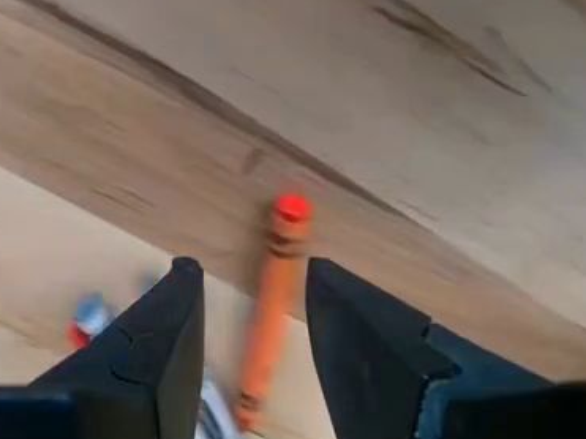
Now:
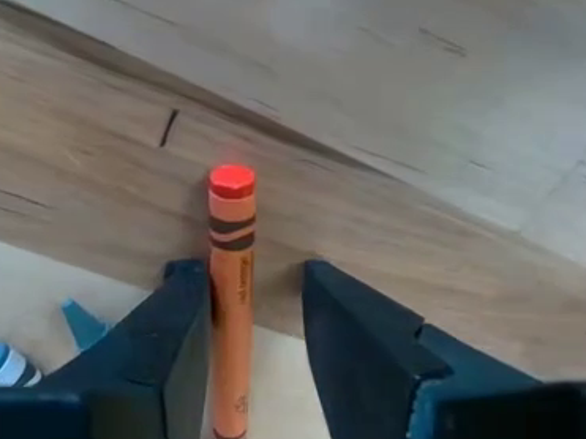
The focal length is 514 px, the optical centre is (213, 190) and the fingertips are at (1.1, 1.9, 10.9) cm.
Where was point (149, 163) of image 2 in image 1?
[232, 185]
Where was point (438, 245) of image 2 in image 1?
[444, 279]
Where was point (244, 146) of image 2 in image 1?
[306, 183]
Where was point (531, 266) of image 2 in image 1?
[516, 306]
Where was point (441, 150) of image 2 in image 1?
[460, 211]
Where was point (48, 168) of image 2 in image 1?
[157, 177]
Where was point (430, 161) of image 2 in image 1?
[449, 217]
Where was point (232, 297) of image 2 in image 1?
[278, 293]
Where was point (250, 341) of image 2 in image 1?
[284, 328]
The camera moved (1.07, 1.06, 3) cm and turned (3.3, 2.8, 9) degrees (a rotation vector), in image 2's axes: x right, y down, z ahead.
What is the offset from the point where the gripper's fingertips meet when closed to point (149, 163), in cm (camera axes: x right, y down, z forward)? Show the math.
Match in image 1: (232, 185)
Lens distortion: small
With the camera's turn undone = (232, 185) rotated by (-3.3, -2.8, -9) degrees = (208, 214)
Shift in x = 208 - 149 = 59 px
Pixels from centre = 208 - 213 = -5 px
Depth = (focal length * move right - pixels from centre * move ahead) / shift = (514 * 1.07 - (-5) * 3) / 59 = (549.98 - (-15)) / 59 = 564.98 / 59 = 9.6 cm
Right of the camera = (x - centre x) * depth / focal length = (149 - 213) * 9.6 / 514 = -1.2 cm
Down from the camera = (y - centre y) * depth / focal length = (163 - 190) * 9.6 / 514 = -0.5 cm
Offset = (right, down, depth) - fingertips = (-1.2, -0.5, 9.6) - (1.1, 1.9, 10.9) = (-2.3, -2.4, -1.3) cm
Between the fingers? no
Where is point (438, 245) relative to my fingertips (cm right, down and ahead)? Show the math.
Match in image 1: (444, 279)
Lens distortion: small
With the camera's turn undone = (444, 279) rotated by (-3.3, -2.8, -9) degrees = (430, 272)
Shift in y = 272 - 245 = 27 px
Pixels from centre = 272 - 190 = 82 px
Depth = (focal length * move down - pixels from centre * move ahead) / shift = (514 * 1.06 - 82 * 3) / 27 = (544.84 - 246) / 27 = 298.84 / 27 = 11.1 cm
Right of the camera = (x - centre x) * depth / focal length = (438 - 213) * 11.1 / 514 = 4.9 cm
Down from the camera = (y - centre y) * depth / focal length = (245 - 190) * 11.1 / 514 = 1.2 cm
Offset = (right, down, depth) - fingertips = (4.9, 1.2, 11.1) - (1.1, 1.9, 10.9) = (3.8, -0.7, 0.2) cm
Between the fingers? maybe
